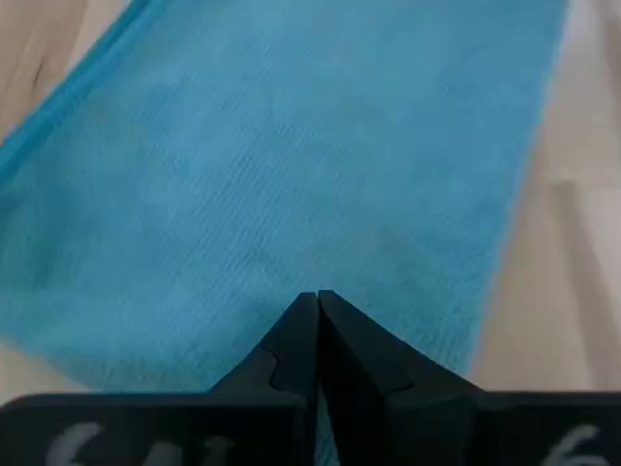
Is the spot at pixel 613,352 at less than 29 centimetres from the camera? True or false?

True.

The spot at pixel 349,332 is it farther from camera than the spot at pixel 572,341? True or false?

False.

So how far is the spot at pixel 349,332 from the spot at pixel 29,162?

Approximately 13.1 centimetres.

How distant is the spot at pixel 613,352 from the spot at pixel 494,338?

Approximately 3.9 centimetres.

